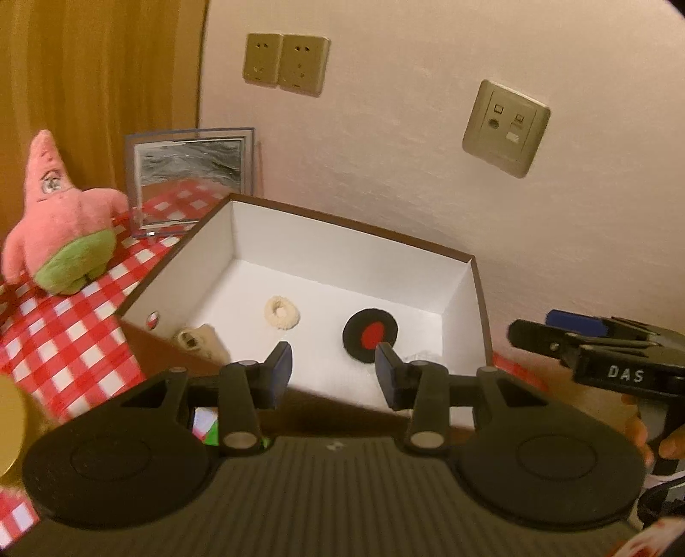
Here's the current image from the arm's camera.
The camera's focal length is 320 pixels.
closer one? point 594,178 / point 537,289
point 594,178
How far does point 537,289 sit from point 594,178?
16.2 cm
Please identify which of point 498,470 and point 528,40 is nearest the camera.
point 498,470
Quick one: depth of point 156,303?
29.8 cm
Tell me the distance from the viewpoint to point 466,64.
28.2 cm
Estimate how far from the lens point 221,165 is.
48.0 cm
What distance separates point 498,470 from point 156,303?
33.3 cm
